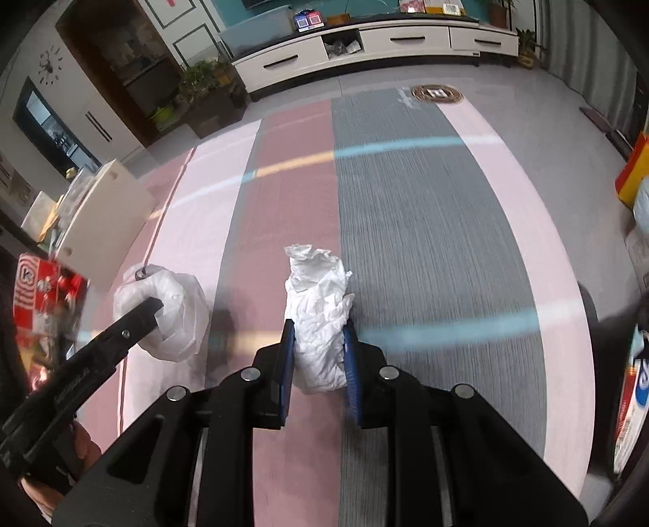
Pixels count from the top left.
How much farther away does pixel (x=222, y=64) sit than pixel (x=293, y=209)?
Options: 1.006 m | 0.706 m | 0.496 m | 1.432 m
1.006 m

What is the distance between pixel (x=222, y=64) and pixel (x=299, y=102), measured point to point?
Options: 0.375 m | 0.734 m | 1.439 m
0.734 m

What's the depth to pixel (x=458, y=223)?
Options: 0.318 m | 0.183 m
0.183 m

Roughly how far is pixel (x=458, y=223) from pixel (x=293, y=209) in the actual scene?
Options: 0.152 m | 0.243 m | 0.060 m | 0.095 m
0.152 m

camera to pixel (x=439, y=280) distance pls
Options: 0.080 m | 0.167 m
0.167 m

